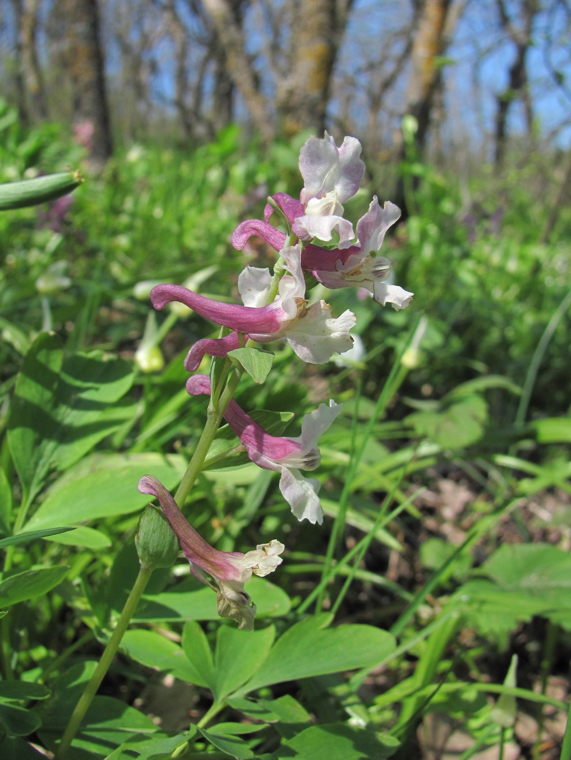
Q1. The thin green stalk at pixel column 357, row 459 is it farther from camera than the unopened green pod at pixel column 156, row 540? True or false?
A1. True.

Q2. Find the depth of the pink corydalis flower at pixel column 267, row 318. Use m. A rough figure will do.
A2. 0.10 m.

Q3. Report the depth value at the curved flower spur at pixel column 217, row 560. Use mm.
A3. 103 mm.

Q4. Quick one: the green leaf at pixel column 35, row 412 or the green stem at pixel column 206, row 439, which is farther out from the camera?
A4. The green leaf.

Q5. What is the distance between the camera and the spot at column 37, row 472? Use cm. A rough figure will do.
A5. 14 cm.

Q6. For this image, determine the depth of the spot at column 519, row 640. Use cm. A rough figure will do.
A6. 21 cm.

